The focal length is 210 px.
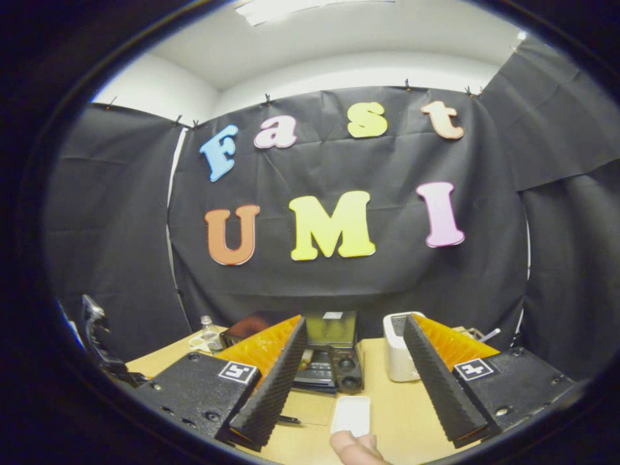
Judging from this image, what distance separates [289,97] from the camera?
930 mm

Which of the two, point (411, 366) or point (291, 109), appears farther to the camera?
point (291, 109)

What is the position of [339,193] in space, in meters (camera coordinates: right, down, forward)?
(0.118, -0.183, 0.841)

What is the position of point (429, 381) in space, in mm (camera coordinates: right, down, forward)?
(54, 85, 65)

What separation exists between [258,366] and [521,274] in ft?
3.291

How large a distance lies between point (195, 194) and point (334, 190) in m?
0.730

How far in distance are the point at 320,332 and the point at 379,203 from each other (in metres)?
0.590

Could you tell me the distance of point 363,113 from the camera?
826 mm

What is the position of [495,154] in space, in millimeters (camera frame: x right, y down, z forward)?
(802, -420, 587)

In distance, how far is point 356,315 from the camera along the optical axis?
48.8 centimetres

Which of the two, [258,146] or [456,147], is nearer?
[456,147]

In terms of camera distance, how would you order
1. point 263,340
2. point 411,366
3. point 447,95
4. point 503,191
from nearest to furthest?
point 263,340
point 411,366
point 503,191
point 447,95

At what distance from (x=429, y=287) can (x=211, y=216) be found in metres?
1.026

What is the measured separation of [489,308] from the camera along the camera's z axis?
563 millimetres

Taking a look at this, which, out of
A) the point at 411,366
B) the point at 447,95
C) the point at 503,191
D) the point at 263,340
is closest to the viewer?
the point at 263,340

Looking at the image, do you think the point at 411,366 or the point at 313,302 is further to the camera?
the point at 313,302

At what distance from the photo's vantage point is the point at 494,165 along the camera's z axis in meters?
0.592

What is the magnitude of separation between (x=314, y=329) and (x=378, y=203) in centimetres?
58.3

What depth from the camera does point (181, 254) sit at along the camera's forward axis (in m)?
0.925

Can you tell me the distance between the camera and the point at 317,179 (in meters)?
0.866

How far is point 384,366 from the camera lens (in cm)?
44.6

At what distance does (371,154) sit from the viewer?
800mm

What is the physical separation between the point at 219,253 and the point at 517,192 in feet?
4.558
